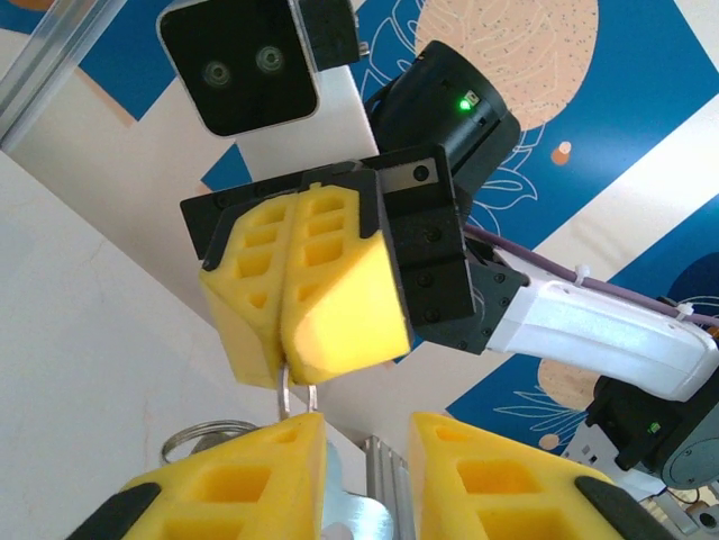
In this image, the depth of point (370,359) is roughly 11 cm.
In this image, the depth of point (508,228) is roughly 66 cm.
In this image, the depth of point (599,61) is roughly 59 cm.
